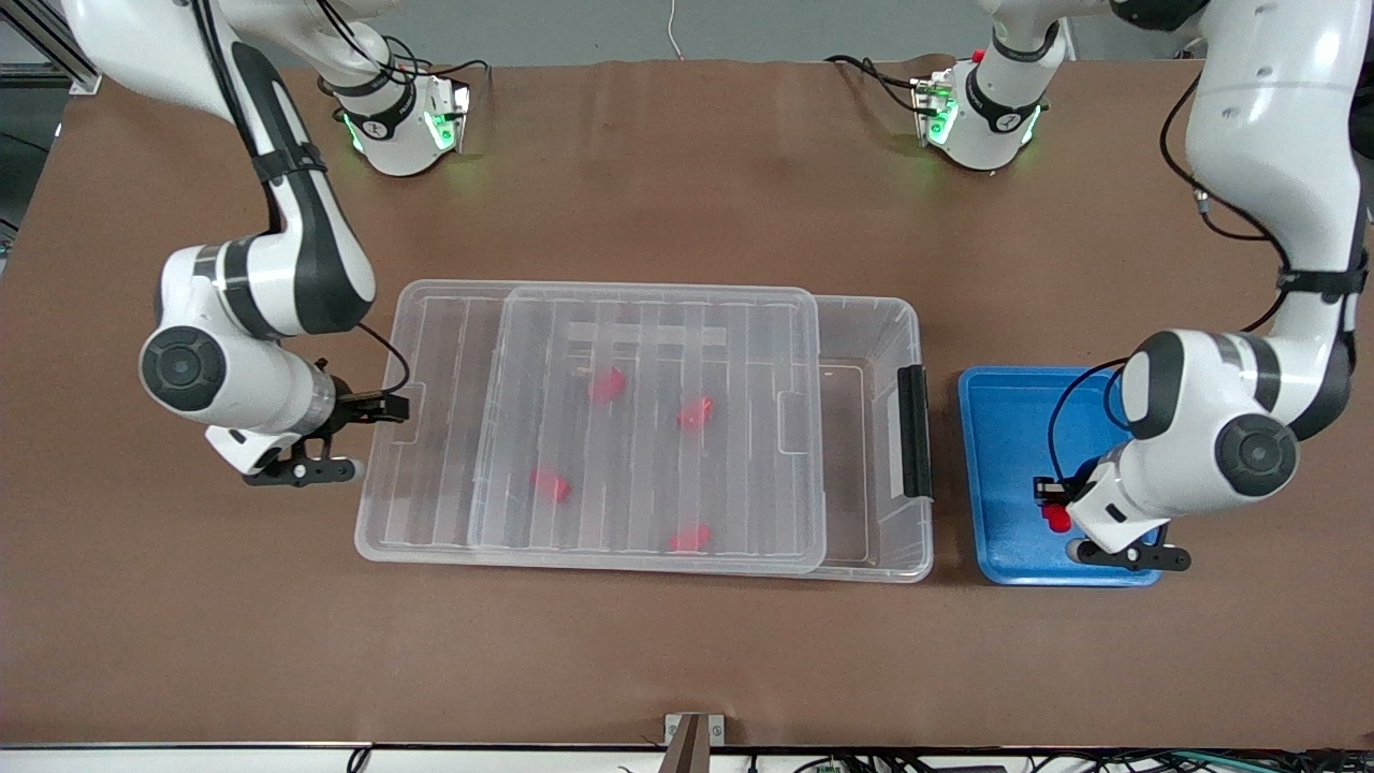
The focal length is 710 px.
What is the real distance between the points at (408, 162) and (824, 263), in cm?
77.1
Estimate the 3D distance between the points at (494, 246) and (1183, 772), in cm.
129.8
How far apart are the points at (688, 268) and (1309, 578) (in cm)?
103.6
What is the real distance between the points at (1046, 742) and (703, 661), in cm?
47.3
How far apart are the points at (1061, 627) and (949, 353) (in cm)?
43.7
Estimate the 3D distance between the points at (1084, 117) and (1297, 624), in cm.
91.2
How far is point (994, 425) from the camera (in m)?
1.114
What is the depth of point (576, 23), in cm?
255.0
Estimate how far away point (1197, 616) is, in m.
1.006
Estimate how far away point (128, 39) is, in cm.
56.6
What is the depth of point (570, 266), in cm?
123.4
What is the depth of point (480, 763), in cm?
97.3
